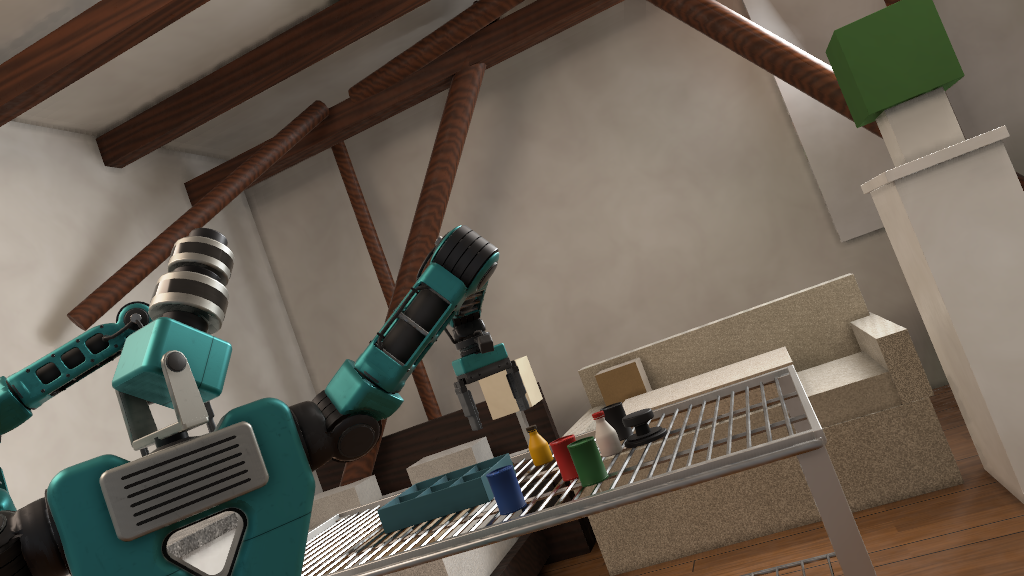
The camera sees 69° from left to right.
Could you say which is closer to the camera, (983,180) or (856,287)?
(983,180)

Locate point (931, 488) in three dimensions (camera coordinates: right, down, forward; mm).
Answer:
(1665, 796, 2974)

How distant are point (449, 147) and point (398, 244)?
3.615ft

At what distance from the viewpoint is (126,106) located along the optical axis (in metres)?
4.344

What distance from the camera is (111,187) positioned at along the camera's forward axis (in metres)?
4.526

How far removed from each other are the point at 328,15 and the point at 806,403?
11.612 ft

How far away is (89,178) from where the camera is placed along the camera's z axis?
14.410 ft

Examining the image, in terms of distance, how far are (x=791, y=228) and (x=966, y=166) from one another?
210.0 centimetres

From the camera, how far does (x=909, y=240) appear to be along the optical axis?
8.916 ft

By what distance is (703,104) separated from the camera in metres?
4.750

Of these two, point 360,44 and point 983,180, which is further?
point 360,44

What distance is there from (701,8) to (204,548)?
3532 millimetres

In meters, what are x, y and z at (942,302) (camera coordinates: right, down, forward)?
(1.490, 0.050, 2.594)

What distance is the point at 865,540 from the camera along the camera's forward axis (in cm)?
276.7

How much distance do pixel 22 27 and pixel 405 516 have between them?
304.6 centimetres

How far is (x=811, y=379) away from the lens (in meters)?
3.426

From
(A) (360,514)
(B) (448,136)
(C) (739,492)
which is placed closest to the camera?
(A) (360,514)

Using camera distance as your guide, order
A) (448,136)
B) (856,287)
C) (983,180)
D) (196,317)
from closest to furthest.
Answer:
(196,317)
(983,180)
(856,287)
(448,136)

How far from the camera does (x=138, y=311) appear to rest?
1217 millimetres

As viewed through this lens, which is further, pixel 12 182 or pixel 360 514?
pixel 12 182

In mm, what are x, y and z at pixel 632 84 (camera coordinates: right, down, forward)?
(784, -1323, 4874)

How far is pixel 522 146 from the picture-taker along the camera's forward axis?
5109 millimetres

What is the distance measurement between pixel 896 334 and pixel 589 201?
2.373m
